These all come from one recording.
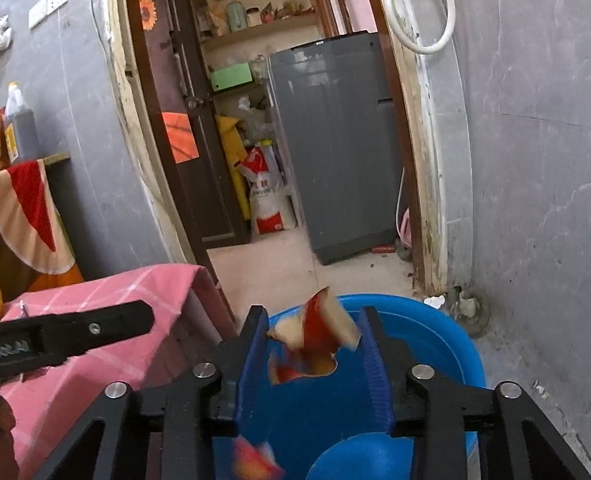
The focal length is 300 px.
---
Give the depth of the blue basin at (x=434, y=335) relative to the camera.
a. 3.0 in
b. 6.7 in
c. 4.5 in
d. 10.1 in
d. 10.1 in
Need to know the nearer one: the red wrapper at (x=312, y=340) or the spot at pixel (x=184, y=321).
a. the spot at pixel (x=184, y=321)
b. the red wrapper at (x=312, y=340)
b. the red wrapper at (x=312, y=340)
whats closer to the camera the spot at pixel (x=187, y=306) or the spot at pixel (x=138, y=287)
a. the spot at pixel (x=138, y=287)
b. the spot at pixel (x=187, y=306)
a. the spot at pixel (x=138, y=287)
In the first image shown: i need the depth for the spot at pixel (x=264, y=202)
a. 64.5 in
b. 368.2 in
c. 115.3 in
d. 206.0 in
a. 64.5 in
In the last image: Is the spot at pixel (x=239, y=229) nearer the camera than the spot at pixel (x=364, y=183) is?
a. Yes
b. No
b. No
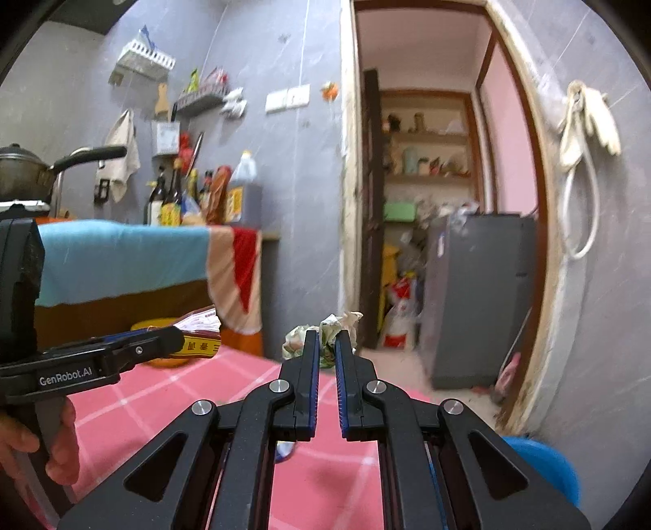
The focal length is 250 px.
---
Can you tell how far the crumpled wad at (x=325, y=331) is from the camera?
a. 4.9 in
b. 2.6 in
a. 4.9 in
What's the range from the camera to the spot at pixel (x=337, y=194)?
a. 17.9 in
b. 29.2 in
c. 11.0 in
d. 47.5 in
b. 29.2 in
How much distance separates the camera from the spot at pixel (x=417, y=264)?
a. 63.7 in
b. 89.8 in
a. 63.7 in
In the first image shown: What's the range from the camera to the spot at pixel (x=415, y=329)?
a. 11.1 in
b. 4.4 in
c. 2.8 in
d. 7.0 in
a. 11.1 in
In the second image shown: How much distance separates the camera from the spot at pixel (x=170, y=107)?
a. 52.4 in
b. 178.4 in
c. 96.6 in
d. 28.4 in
d. 28.4 in
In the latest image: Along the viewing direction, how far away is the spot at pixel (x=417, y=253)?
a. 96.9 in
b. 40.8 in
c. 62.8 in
c. 62.8 in
